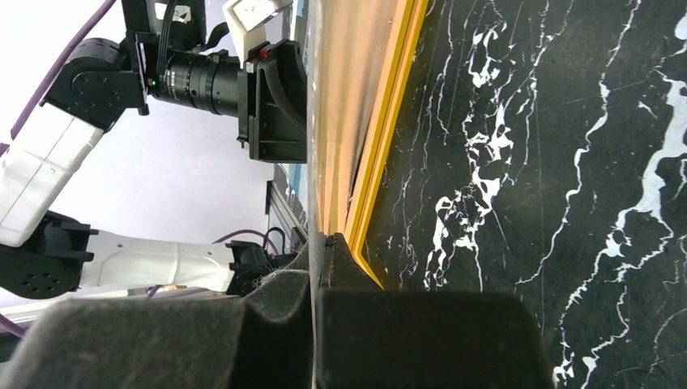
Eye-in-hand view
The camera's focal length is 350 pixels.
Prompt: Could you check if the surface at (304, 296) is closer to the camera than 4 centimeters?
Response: No.

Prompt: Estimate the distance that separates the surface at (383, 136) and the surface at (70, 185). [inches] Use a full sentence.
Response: The actual distance between the surface at (383, 136) and the surface at (70, 185) is close to 26.6 inches.

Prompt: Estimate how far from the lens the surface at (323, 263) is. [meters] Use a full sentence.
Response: The surface at (323, 263) lies at roughly 0.105 meters from the camera.

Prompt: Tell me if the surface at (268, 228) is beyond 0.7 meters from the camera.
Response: Yes.

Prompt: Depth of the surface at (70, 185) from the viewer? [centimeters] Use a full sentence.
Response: The camera sees the surface at (70, 185) at a depth of 69.7 centimeters.

